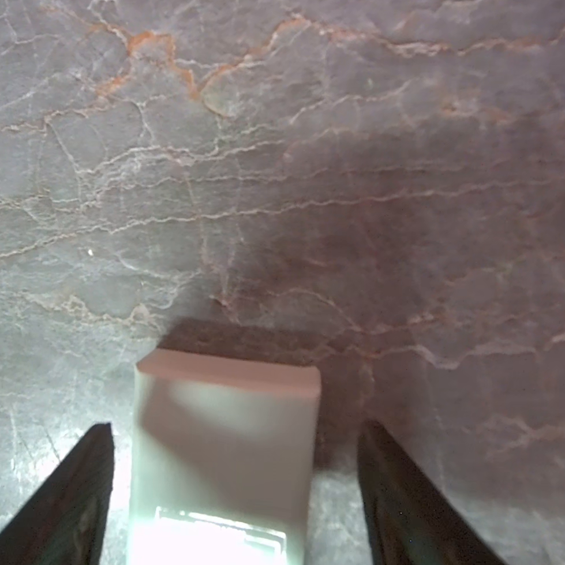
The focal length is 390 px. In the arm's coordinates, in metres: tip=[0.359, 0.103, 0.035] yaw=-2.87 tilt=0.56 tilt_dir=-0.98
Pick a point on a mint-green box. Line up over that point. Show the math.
Mint-green box: at (221, 490)
Where the gripper would land: (236, 434)
Gap right in the picture ≈ -0.004 m
Gap up in the picture ≈ -0.014 m
Picture right, in the arm's axes = (cos(yaw), sin(yaw)) = (cos(-2.87), sin(-2.87)) = (-0.963, -0.268)
Picture up, in the arm's axes = (-sin(yaw), cos(yaw)) = (0.268, -0.963)
Move = gap right × picture right + gap up × picture up = -0.004 × (-0.963, -0.268) + (-0.014) × (0.268, -0.963) = (0.000, 0.015) m
New position = tip + move = (0.359, 0.103) + (0.000, 0.015) = (0.359, 0.118) m
Length of the move = √(0.000² + 0.015²) = 0.015 m
Lined up before the move (within 0.02 m)? 0.015 < 0.02, so yes
